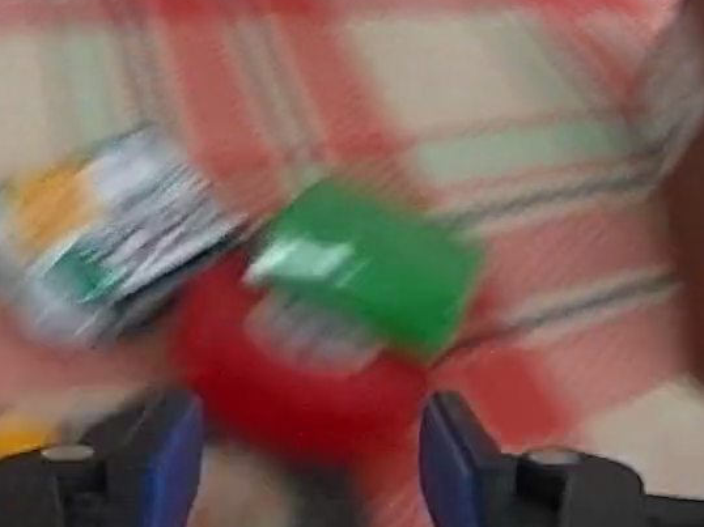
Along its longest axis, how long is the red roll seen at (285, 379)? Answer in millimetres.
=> 62 millimetres
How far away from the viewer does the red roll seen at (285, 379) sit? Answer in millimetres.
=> 228 millimetres
